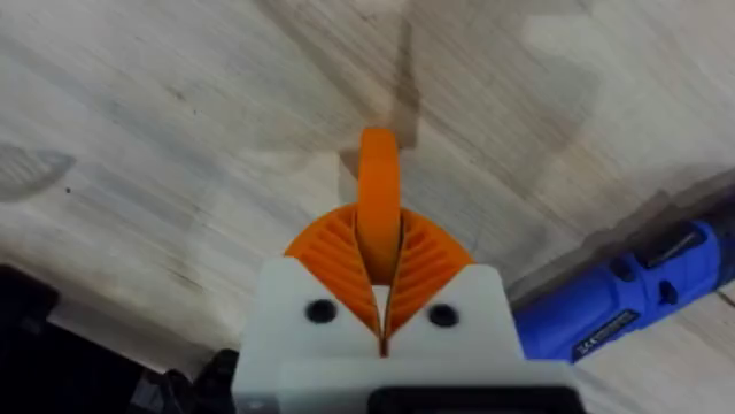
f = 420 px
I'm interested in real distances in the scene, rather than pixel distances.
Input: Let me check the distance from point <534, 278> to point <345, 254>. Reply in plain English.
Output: The distance separating point <534, 278> and point <345, 254> is roughly 17.7 centimeters.
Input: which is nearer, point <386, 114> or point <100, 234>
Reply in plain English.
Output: Comparing how far point <386, 114> and point <100, 234> are from the camera, the nearer is point <386, 114>.
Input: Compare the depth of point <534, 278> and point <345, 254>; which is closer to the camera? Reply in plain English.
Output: Of point <534, 278> and point <345, 254>, the camera is closer to point <345, 254>.
